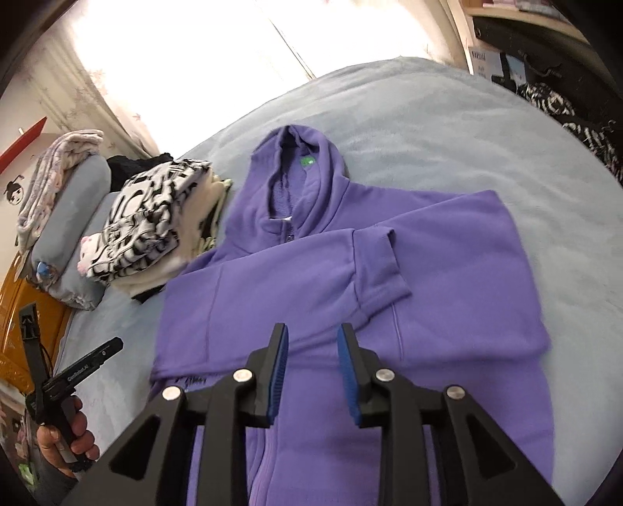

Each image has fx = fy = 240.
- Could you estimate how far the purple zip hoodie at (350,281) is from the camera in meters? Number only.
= 0.242
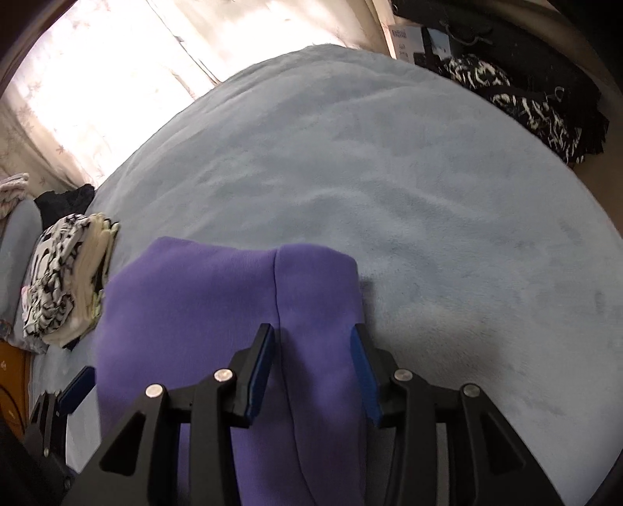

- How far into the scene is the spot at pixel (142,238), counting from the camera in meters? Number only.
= 0.344
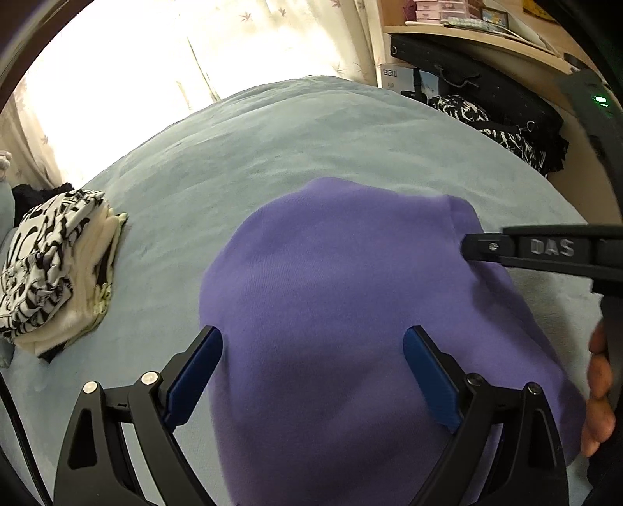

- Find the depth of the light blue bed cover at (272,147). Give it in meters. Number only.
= 0.376
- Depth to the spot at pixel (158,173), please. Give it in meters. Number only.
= 0.440
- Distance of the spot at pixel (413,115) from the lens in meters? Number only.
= 0.381
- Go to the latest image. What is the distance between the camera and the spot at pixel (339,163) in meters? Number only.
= 0.310
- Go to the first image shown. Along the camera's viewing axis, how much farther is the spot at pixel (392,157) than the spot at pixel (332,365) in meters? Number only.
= 0.136
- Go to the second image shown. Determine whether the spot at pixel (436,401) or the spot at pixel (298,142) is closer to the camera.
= spot at pixel (436,401)
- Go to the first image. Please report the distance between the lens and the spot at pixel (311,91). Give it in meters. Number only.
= 0.753
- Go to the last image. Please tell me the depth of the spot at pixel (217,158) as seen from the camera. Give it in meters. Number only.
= 0.400
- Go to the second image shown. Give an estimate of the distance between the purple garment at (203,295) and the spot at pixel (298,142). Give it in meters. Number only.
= 0.255
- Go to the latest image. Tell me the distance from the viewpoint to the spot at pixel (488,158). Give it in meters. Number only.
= 0.268
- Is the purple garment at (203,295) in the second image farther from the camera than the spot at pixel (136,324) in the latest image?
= No
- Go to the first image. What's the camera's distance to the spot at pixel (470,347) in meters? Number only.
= 0.153
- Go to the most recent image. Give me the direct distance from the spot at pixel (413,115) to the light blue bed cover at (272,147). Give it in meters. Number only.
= 0.288
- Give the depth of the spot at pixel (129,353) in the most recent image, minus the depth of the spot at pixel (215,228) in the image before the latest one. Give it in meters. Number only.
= -0.080
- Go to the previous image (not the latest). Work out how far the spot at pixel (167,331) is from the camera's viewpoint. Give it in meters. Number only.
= 0.130
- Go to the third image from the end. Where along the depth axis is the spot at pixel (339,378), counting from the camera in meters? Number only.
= 0.192
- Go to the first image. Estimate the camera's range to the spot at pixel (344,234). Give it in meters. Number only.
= 0.276
